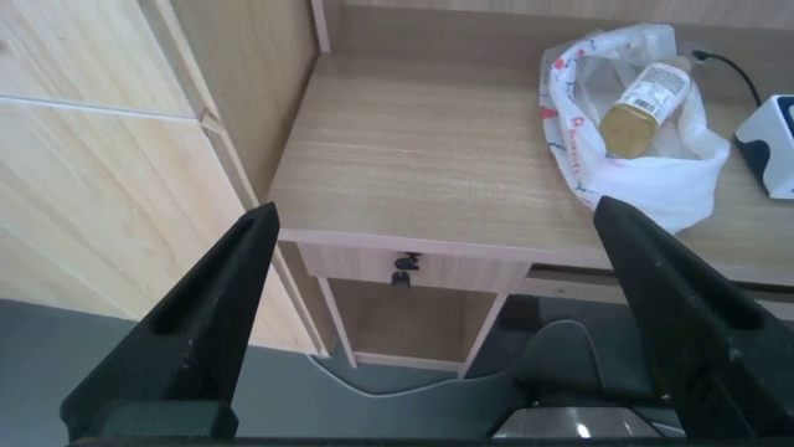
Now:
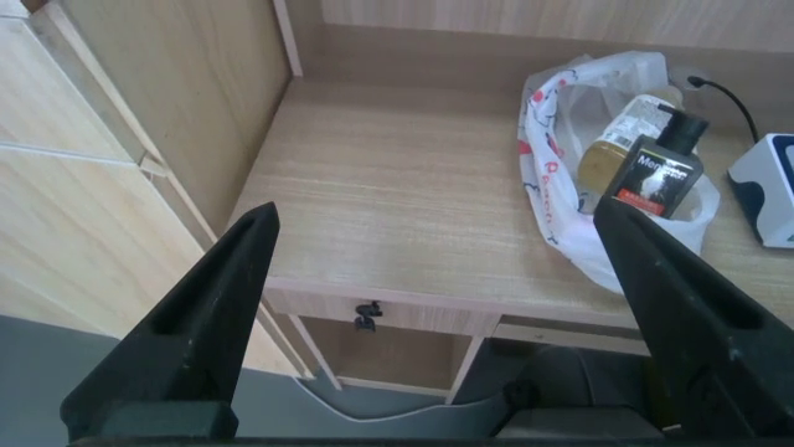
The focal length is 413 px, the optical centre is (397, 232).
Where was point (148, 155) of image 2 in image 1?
[207, 112]
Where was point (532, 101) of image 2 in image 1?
[554, 68]
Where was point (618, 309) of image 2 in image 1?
hidden
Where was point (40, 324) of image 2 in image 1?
[54, 311]
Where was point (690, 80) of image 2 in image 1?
[695, 53]
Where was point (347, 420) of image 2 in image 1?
[363, 396]
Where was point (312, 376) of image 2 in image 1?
[327, 355]
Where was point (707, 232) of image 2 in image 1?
[718, 185]
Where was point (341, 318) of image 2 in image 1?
[373, 278]
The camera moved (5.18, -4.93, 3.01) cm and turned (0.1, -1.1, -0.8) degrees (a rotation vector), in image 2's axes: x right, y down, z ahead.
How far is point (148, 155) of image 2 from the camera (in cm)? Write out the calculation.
In image 1: (207, 112)
Lens distortion: small
Corrected for the turn = (207, 112) rotated by (-0.1, 1.1, 0.8) degrees = (218, 111)
Disparity in x = 218 - 148 = 70 px
Pixels from centre = 218 - 397 = -179 px
Depth = (focal length * move right - pixels from centre * move ahead) / disparity = (413 * 5.18 - (-179) * 3.01) / 70 = (2139.34 - (-538.79)) / 70 = 2678.13 / 70 = 38.3 cm
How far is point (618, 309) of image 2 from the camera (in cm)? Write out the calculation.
In image 1: hidden, so can't triangulate
Estimated depth ≈ 41.4 cm
